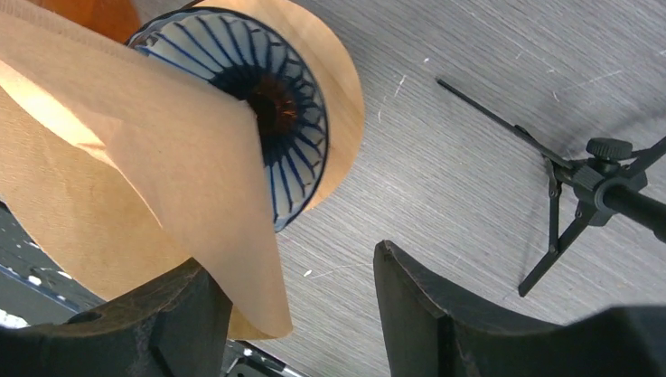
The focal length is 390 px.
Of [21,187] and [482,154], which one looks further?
[482,154]

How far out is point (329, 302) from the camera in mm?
347

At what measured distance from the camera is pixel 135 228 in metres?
0.121

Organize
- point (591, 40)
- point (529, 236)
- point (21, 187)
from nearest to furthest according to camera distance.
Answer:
point (21, 187) < point (591, 40) < point (529, 236)

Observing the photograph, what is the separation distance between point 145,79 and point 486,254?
0.961 ft

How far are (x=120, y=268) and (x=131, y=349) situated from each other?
0.228 ft

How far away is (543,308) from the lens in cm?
34.0

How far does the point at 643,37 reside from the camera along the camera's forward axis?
27.4cm

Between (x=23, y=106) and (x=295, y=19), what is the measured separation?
0.128 meters

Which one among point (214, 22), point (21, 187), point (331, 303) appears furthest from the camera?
point (331, 303)

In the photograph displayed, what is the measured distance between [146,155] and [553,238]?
0.280 metres

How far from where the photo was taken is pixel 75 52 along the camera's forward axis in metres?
0.104

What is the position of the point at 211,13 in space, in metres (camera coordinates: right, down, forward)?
(-0.044, -0.064, 0.141)

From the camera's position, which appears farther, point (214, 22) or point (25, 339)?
point (214, 22)

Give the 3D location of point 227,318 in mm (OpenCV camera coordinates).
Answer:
(-36, 44, 128)

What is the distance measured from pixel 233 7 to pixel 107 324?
0.549 feet

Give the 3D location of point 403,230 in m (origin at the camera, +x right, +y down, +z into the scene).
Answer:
(0.058, 0.035, 0.324)

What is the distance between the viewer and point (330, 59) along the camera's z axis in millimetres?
196

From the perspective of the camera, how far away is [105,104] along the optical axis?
0.334 feet

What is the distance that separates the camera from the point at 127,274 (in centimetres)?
12.1

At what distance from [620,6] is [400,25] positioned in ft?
0.468

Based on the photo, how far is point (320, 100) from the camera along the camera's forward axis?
14.9 centimetres

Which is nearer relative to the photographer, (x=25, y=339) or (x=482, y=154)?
(x=25, y=339)
